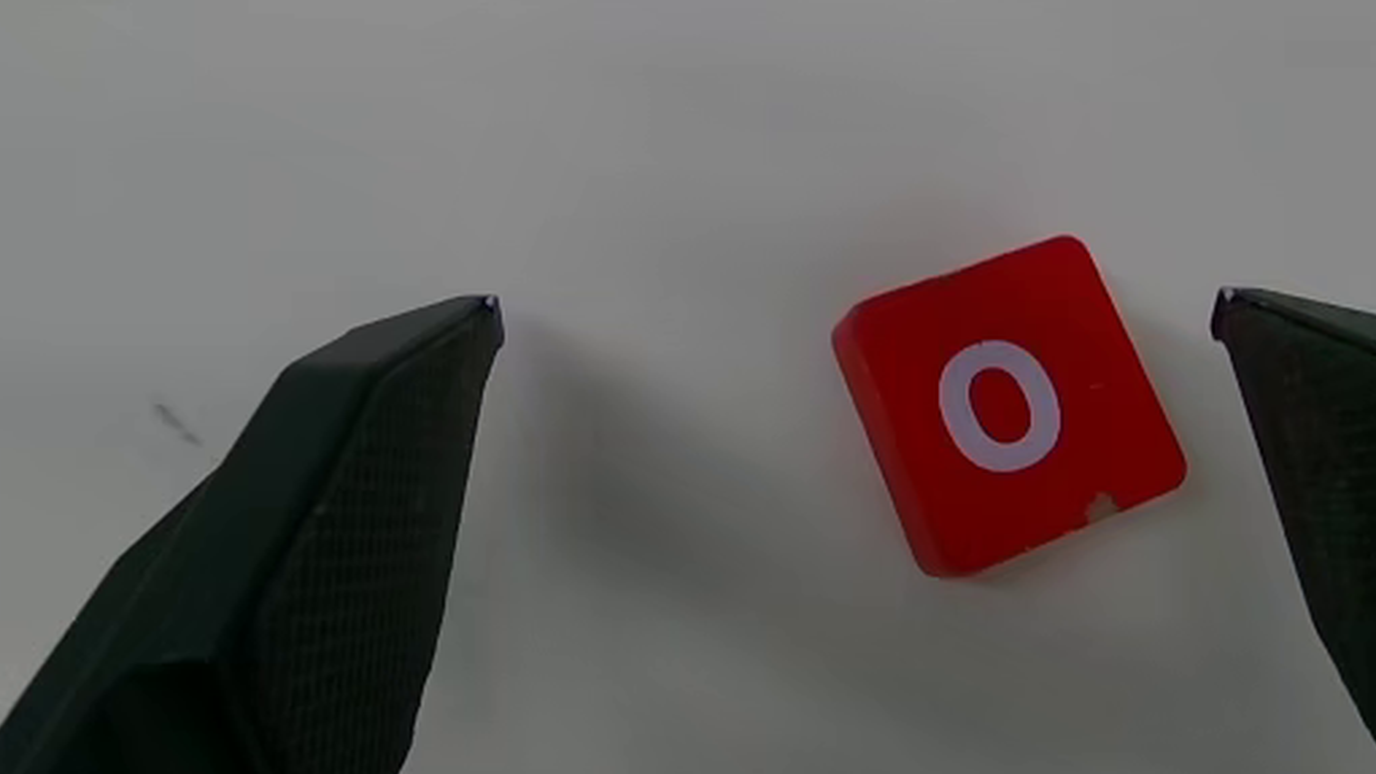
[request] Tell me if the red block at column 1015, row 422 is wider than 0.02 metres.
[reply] Yep
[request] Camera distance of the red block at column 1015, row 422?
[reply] It's about 4.6 inches away.
